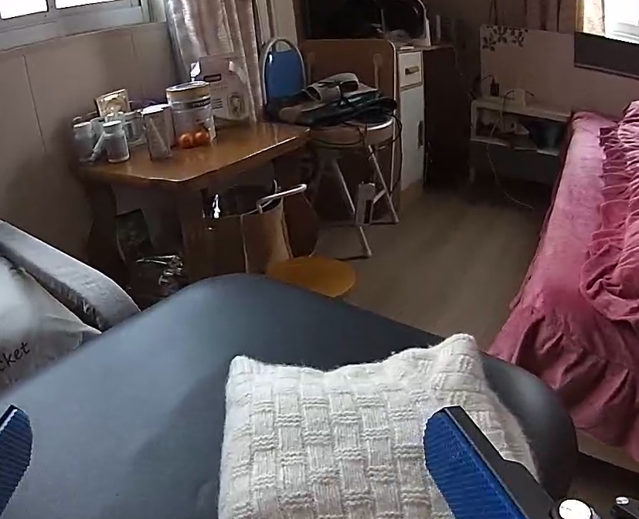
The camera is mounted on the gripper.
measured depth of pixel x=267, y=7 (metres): 1.70
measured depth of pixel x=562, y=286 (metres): 0.76
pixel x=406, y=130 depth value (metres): 2.10
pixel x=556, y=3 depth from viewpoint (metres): 2.09
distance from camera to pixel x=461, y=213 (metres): 2.15
